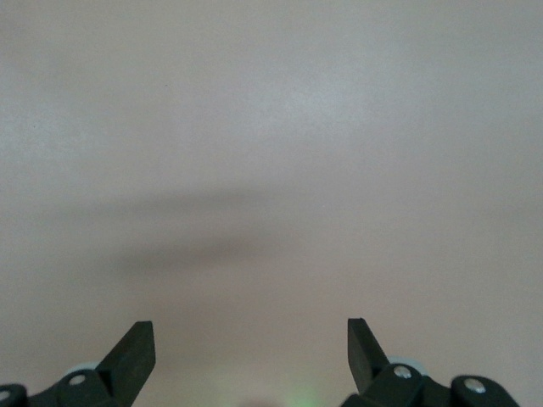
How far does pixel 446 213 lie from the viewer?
0.615 m

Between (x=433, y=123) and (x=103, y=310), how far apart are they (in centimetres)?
70.8

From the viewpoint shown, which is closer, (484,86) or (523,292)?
(484,86)

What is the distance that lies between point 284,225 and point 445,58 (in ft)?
1.324

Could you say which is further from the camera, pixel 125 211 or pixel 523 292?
pixel 523 292

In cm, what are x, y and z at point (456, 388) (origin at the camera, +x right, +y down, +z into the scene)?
(5.5, 5.6, 9.8)

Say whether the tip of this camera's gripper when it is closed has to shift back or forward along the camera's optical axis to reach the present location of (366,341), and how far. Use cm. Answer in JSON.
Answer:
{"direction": "back", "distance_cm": 3.8}

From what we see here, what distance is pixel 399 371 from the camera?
105mm

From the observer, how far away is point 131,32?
0.541 metres

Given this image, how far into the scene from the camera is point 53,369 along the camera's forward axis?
65.3 cm

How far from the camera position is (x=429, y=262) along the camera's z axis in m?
0.633

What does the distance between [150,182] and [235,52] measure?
0.271 metres

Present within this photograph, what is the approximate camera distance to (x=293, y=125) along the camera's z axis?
57.7 cm

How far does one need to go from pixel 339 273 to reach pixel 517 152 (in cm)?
39.5

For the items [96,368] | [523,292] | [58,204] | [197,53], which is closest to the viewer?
[96,368]

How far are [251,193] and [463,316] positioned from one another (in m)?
0.493

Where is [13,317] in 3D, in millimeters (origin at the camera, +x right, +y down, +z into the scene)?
(-503, 218, 628)

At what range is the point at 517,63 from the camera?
56.5cm

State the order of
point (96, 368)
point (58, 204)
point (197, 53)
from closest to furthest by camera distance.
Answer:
point (96, 368) → point (197, 53) → point (58, 204)

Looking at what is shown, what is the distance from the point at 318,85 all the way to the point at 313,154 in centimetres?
11.9

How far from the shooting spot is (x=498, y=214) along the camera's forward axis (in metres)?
0.617

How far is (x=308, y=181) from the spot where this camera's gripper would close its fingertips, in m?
0.451

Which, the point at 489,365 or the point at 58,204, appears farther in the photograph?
the point at 489,365

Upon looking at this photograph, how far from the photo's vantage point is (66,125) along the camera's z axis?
0.565 metres

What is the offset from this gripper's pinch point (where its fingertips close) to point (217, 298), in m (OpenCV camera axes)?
(-0.097, 0.121, 0.471)

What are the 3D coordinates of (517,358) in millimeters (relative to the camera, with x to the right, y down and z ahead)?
(508, 320, 679)

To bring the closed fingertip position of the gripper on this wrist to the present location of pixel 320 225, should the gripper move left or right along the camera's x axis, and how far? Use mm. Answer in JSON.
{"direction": "right", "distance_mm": 98}
